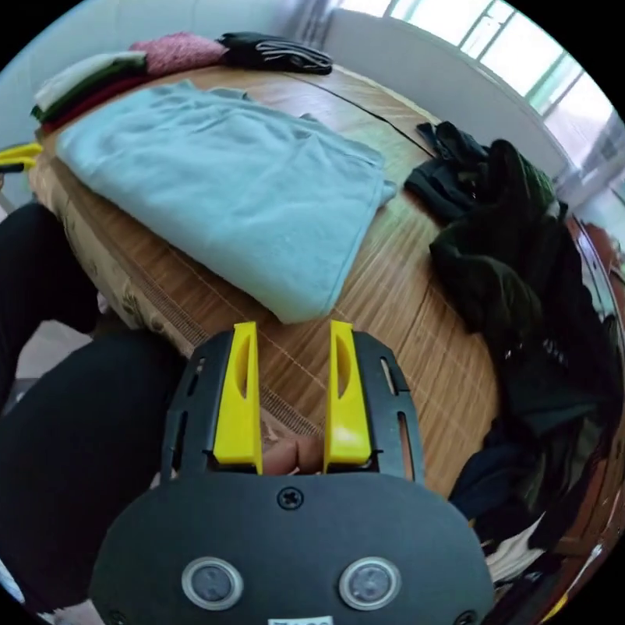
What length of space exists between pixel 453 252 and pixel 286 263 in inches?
8.62

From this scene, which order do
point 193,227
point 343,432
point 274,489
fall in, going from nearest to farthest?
point 274,489
point 343,432
point 193,227

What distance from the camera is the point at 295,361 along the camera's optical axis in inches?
6.75

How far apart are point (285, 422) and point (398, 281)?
0.19 metres

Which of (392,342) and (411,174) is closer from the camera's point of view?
(392,342)

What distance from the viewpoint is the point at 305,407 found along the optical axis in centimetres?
16.1

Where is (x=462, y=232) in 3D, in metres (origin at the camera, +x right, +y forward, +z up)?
(0.229, 0.279, 0.125)

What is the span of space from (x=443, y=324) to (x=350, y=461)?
0.795ft

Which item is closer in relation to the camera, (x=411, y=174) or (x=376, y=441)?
(x=376, y=441)

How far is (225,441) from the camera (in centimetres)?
5.7

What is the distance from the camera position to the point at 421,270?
0.27 m

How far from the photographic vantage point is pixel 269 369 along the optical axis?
162mm

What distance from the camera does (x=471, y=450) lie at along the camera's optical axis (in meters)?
0.20

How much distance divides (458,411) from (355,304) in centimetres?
17.9

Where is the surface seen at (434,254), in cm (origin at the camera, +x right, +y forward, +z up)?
(16.1, 26.0, 7.9)

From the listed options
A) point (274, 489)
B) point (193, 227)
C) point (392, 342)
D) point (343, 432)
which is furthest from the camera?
point (392, 342)

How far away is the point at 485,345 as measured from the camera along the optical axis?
0.26 m

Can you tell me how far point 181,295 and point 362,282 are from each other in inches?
6.86

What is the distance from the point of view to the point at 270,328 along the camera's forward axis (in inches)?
6.88

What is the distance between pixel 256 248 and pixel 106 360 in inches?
5.99

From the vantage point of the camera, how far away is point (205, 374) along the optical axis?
0.08m

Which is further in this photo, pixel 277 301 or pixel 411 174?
pixel 411 174

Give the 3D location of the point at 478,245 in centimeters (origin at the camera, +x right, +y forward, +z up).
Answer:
(25.0, 26.9, 10.6)
